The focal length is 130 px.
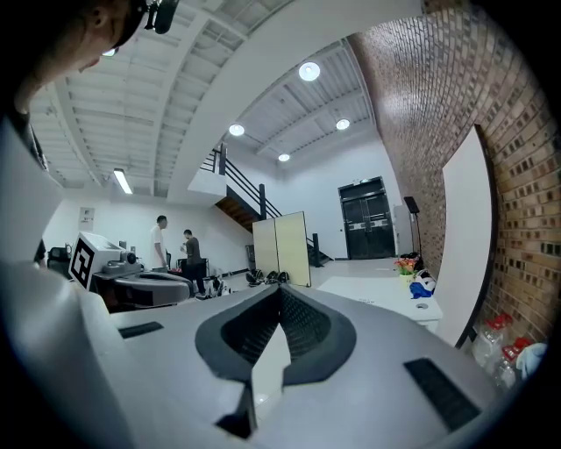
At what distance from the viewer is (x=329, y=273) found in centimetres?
387.2

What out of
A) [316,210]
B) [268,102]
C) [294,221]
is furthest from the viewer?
[316,210]

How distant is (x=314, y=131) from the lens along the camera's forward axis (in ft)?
18.174

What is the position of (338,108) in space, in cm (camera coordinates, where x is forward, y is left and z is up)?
(410.1, -234.1, 460.0)

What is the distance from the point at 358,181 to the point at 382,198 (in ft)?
3.938

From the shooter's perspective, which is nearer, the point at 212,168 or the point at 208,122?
the point at 208,122

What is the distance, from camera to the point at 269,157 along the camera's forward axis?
715.3 centimetres

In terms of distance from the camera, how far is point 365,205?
195.30 inches

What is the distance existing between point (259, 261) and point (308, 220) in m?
3.499

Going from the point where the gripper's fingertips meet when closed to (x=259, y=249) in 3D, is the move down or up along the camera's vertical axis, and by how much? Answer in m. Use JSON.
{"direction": "down", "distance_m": 0.775}

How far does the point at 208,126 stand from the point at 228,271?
447.1cm

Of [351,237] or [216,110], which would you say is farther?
[351,237]

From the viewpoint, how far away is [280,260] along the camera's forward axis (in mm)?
3420

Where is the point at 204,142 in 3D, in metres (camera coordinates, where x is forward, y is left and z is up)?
(1.476, 1.024, 1.071)

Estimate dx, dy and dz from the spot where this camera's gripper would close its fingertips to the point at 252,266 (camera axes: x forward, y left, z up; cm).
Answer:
(519.4, 116.1, -179.3)

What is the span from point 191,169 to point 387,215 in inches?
247.15

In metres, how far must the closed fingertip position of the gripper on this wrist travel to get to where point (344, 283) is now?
1.150

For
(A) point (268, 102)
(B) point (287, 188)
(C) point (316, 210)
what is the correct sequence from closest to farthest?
1. (A) point (268, 102)
2. (C) point (316, 210)
3. (B) point (287, 188)

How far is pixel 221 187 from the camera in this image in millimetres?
3368

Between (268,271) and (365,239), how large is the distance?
13.533 ft

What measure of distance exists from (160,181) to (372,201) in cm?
727.1

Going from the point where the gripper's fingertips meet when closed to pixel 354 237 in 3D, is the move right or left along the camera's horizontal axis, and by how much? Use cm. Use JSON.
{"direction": "right", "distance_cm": 315.6}

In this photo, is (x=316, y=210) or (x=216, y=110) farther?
(x=316, y=210)

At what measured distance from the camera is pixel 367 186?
485.6 cm

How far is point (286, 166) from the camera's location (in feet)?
24.259

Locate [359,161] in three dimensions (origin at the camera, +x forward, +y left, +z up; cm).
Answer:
(497.6, -344.7, 263.2)

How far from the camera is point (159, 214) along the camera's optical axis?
3098mm
